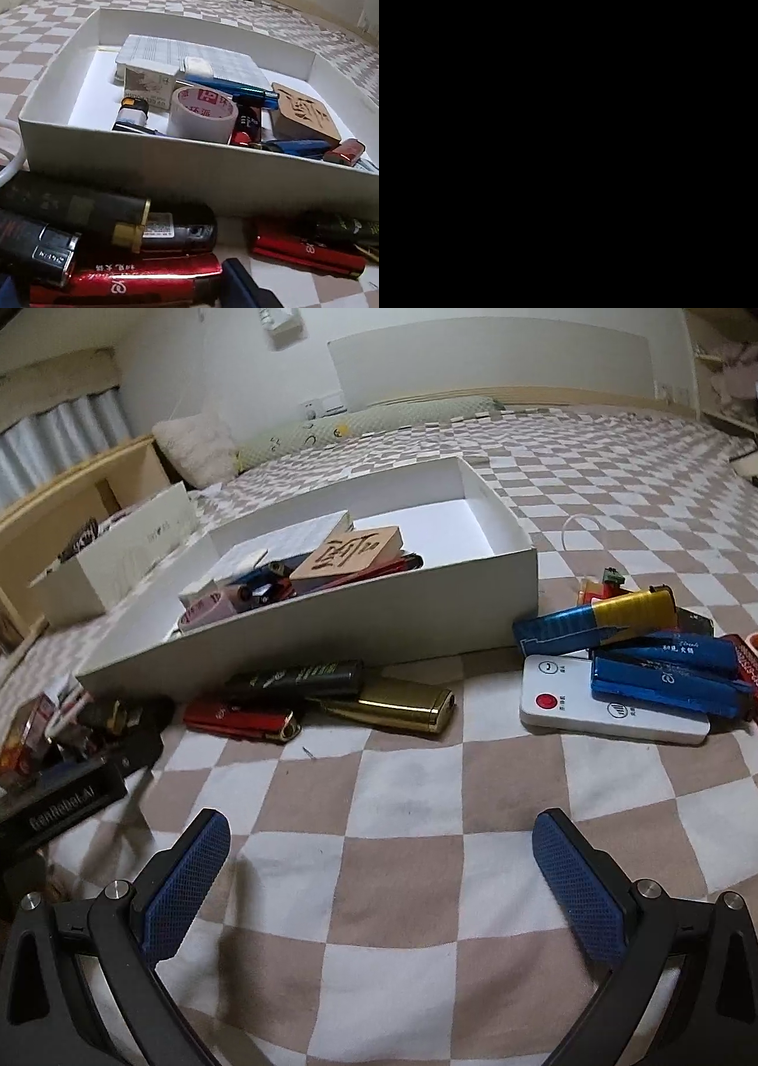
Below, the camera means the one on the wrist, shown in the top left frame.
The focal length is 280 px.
Query: Which is farther from the spot the photo was taken from, the surface at (189, 181) or the red lighter at (124, 281)?
Result: The surface at (189, 181)
Query: Which is farther from the spot the photo was taken from, the surface at (245, 143) or the surface at (196, 275)?
Result: The surface at (245, 143)
Query: Which is farther from the spot the photo was taken from, the surface at (90, 250) or the surface at (138, 94)?
Result: The surface at (138, 94)
Query: Which is farther from the spot the photo was taken from, the surface at (141, 296) or the surface at (310, 204)?
Result: The surface at (310, 204)
Query: How long would a straight line from the red lighter at (124, 281) to the surface at (90, 250) be? In centimetres, please.
Result: Around 2.0 centimeters
Query: Checking: how far is the surface at (141, 296) from the surface at (189, 181)? In centimetres, please.
Result: Around 5.3 centimeters
